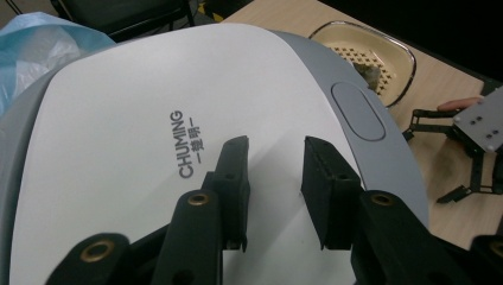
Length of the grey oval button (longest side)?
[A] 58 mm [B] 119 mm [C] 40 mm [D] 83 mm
[C] 40 mm
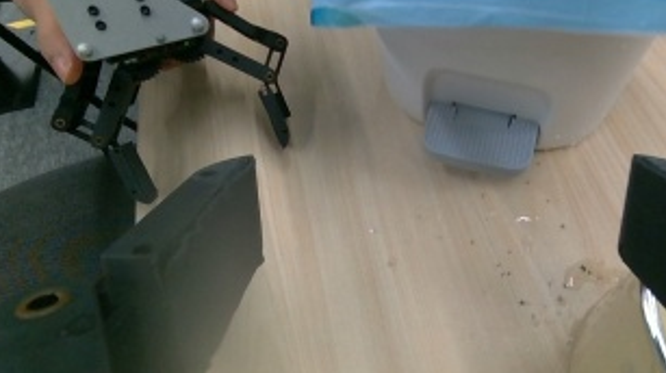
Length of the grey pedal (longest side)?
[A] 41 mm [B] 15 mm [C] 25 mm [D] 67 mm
[D] 67 mm
